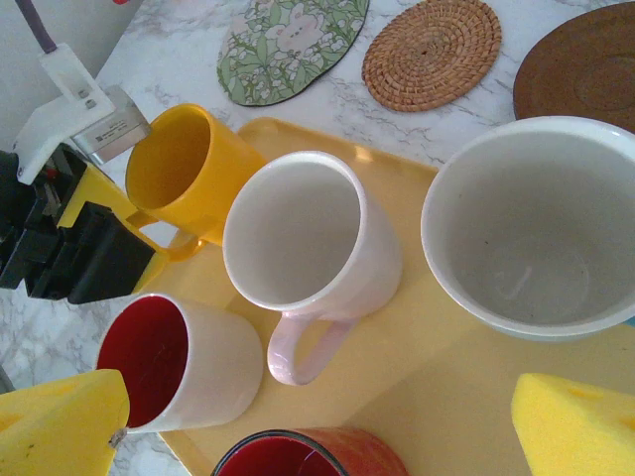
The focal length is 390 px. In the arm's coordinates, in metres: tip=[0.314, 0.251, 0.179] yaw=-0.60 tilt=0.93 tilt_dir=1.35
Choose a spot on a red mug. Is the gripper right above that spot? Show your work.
Red mug: at (294, 456)
Going straight down, the gripper lands at: (444, 402)
Offset right in the picture: about -0.086 m
Offset up in the picture: about -0.030 m
Picture right, in the arm's axes = (cos(yaw), sin(yaw)) = (cos(-0.60), sin(-0.60)) = (0.825, -0.565)
Picture up, in the arm's axes = (-sin(yaw), cos(yaw)) = (0.565, 0.825)
Move = offset right * picture right + offset up * picture up = -0.086 * (0.825, -0.565) + (-0.030) * (0.565, 0.825) = (-0.088, 0.024) m
New position = tip + move = (0.314, 0.251) + (-0.088, 0.024) = (0.226, 0.275) m
Distance to move = sqrt((-0.088)^2 + 0.024^2) = 0.091 m
Lined up (within 0.02 m)? 0.091 >= 0.02, so no
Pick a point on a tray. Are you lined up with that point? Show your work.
Tray: at (422, 376)
Going straight down, the gripper lands at: (444, 402)
Offset right in the picture: about -0.012 m
Offset up in the picture: about 0.015 m
Picture right, in the arm's axes = (cos(yaw), sin(yaw)) = (cos(-0.60), sin(-0.60)) = (0.825, -0.565)
Picture up, in the arm's axes = (-sin(yaw), cos(yaw)) = (0.565, 0.825)
Move = offset right * picture right + offset up * picture up = -0.012 * (0.825, -0.565) + 0.015 * (0.565, 0.825) = (-0.001, 0.019) m
New position = tip + move = (0.314, 0.251) + (-0.001, 0.019) = (0.313, 0.270) m
Distance to move = sqrt((-0.001)^2 + 0.019^2) = 0.019 m
Lined up (within 0.02 m)? 0.019 < 0.02, so yes
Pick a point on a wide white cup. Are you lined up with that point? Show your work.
Wide white cup: at (528, 218)
Going straight down, the gripper lands at: (444, 402)
Offset right in the picture: about 0.061 m
Offset up in the picture: about 0.091 m
Picture right, in the arm's axes = (cos(yaw), sin(yaw)) = (cos(-0.60), sin(-0.60)) = (0.825, -0.565)
Picture up, in the arm's axes = (-sin(yaw), cos(yaw)) = (0.565, 0.825)
Move = offset right * picture right + offset up * picture up = 0.061 * (0.825, -0.565) + 0.091 * (0.565, 0.825) = (0.102, 0.041) m
New position = tip + move = (0.314, 0.251) + (0.102, 0.041) = (0.416, 0.292) m
Distance to move = sqrt(0.102^2 + 0.041^2) = 0.110 m
Lined up (within 0.02 m)? 0.110 >= 0.02, so no
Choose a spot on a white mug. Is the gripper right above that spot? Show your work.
White mug: at (312, 252)
Going straight down, the gripper lands at: (444, 402)
Offset right in the picture: about -0.069 m
Offset up in the picture: about 0.093 m
Picture right, in the arm's axes = (cos(yaw), sin(yaw)) = (cos(-0.60), sin(-0.60)) = (0.825, -0.565)
Picture up, in the arm's axes = (-sin(yaw), cos(yaw)) = (0.565, 0.825)
Move = offset right * picture right + offset up * picture up = -0.069 * (0.825, -0.565) + 0.093 * (0.565, 0.825) = (-0.004, 0.116) m
New position = tip + move = (0.314, 0.251) + (-0.004, 0.116) = (0.310, 0.367) m
Distance to move = sqrt((-0.004)^2 + 0.116^2) = 0.116 m
Lined up (within 0.02 m)? 0.116 >= 0.02, so no
